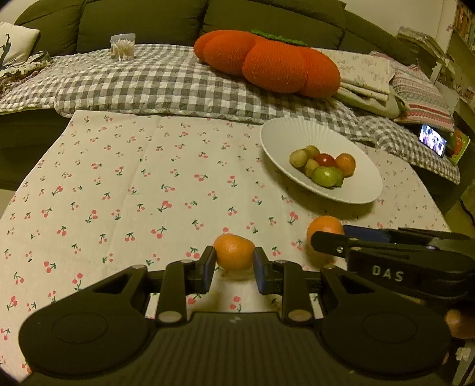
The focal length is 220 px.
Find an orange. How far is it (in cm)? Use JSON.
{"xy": [234, 251], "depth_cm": 15.4}
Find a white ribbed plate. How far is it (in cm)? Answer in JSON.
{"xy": [282, 136], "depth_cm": 35.1}
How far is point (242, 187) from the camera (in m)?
0.279
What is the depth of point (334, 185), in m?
0.304
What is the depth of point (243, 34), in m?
0.384
